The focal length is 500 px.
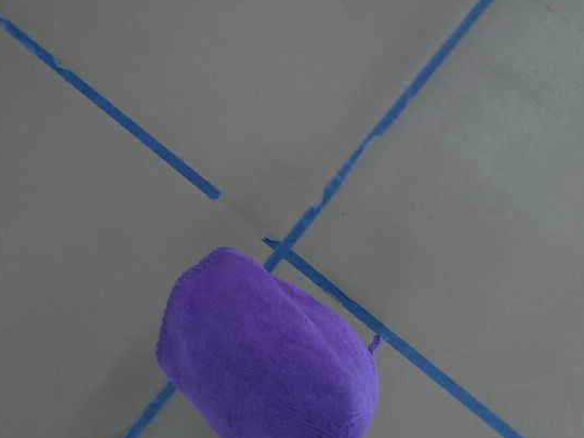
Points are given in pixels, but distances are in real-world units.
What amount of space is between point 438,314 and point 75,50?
1.317ft

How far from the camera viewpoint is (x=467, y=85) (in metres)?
0.45

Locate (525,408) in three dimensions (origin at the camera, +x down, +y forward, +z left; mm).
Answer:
(153, 407, -188)

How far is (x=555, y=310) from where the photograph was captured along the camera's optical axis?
1.371ft

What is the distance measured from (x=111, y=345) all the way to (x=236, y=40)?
0.953 ft

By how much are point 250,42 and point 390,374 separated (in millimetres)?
316

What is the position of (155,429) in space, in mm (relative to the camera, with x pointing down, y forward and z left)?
(172, 411, 112)

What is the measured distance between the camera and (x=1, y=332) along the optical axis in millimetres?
424

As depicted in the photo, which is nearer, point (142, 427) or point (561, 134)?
point (142, 427)

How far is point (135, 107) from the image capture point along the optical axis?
17.70 inches

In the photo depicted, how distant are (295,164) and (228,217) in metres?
0.07

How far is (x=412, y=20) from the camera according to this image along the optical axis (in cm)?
45.6

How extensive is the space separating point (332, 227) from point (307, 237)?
0.91 inches

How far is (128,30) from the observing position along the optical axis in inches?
18.12

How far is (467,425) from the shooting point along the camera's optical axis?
406 millimetres

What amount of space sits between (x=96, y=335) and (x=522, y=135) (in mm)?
406

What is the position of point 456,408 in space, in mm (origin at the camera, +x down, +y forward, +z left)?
(153, 408, -133)

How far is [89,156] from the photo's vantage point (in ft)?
1.46

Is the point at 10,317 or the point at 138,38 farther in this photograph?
the point at 138,38

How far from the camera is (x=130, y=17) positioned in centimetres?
46.2

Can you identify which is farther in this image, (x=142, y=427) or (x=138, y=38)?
(x=138, y=38)
